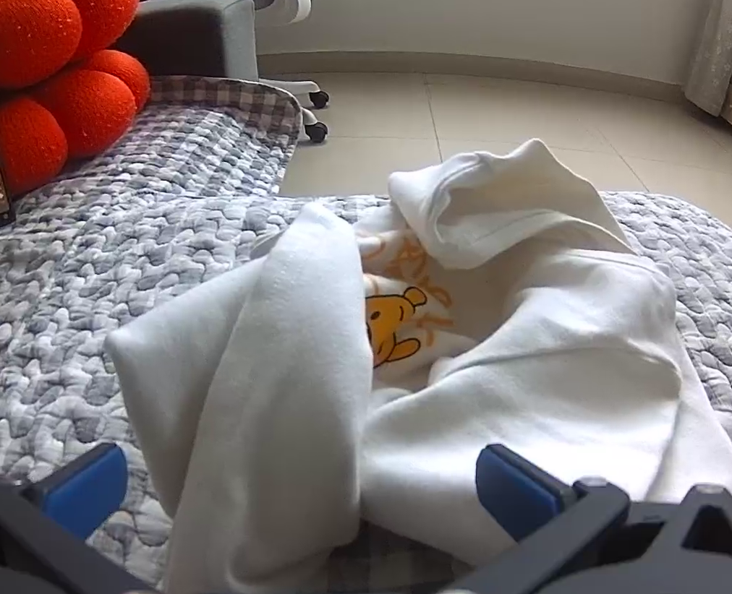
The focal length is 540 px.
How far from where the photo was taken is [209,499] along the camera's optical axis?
163 millimetres

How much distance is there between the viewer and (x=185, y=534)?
0.163 metres

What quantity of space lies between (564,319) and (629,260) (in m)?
0.069

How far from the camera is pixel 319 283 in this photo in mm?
199

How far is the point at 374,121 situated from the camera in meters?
1.664

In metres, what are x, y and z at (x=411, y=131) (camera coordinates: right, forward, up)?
(0.146, 1.604, 0.507)

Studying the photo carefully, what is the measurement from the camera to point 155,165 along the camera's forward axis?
53.8 cm

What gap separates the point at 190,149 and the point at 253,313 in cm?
46.5

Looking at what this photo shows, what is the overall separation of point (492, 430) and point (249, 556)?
0.314ft

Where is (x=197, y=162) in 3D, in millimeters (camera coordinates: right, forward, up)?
(-186, 575, 154)

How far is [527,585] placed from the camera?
6.4 cm

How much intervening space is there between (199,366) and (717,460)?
0.682ft

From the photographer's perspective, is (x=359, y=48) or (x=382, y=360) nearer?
(x=382, y=360)

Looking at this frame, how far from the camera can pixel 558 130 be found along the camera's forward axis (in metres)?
1.662

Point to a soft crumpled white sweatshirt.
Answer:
(487,332)

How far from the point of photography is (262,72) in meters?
2.111

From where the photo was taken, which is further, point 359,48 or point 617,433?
point 359,48
